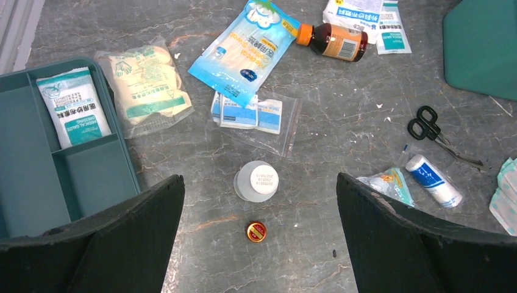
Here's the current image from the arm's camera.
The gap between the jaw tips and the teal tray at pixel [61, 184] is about 0.273 m.
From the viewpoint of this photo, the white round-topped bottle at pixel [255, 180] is 0.257 m away.
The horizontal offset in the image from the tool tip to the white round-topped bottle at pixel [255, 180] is 0.004 m left.
